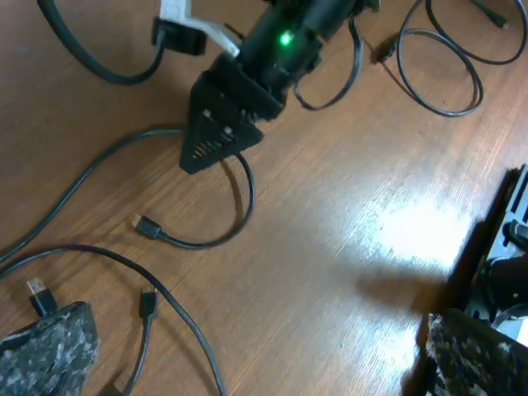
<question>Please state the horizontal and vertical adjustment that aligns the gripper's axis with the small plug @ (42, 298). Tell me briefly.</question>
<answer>Go 19.1 cm left and 13.1 cm down.</answer>
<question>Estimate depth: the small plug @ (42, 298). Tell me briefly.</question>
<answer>That's 29.3 cm.</answer>
